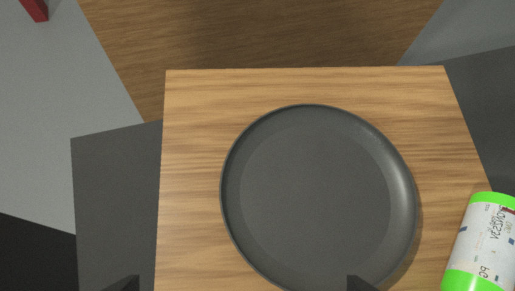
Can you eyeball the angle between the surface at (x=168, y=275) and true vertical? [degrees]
Around 90°
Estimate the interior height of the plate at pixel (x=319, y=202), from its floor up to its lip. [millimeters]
Around 18 mm
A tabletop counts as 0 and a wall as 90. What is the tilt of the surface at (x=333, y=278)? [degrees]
Around 22°
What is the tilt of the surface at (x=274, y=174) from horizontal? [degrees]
Around 0°
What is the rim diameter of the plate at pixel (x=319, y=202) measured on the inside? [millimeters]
Around 237 mm
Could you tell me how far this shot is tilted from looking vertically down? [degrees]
Around 24°
